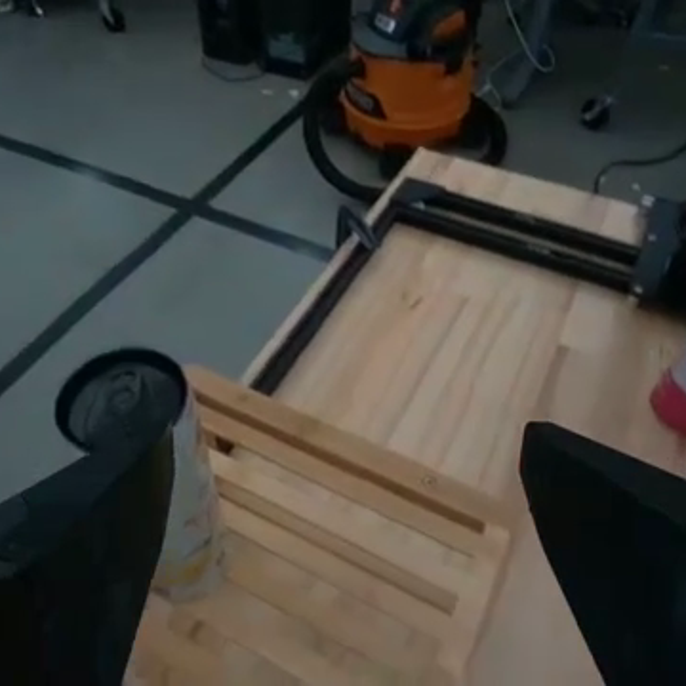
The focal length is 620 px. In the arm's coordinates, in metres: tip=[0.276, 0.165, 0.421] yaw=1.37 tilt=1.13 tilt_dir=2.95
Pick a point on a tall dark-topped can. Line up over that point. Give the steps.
Tall dark-topped can: at (193, 519)
Going straight down, the gripper lands: below the image
Error right in the image: about -0.069 m
Error up in the image: about 0.085 m
Image right, in the arm's axes = (cos(yaw), sin(yaw)) = (cos(1.37), sin(1.37)) = (0.199, 0.980)
Image up, in the arm's axes = (-sin(yaw), cos(yaw)) = (-0.980, 0.199)
Move = error right * image right + error up * image up = -0.069 * (0.199, 0.980) + 0.085 * (-0.980, 0.199) = (-0.097, -0.051) m
New position = tip + move = (0.276, 0.165) + (-0.097, -0.051) = (0.179, 0.114) m
Distance to move = sqrt((-0.097)^2 + (-0.051)^2) = 0.110 m
Lined up already (within 0.02 m)? 0.110 >= 0.02, so no
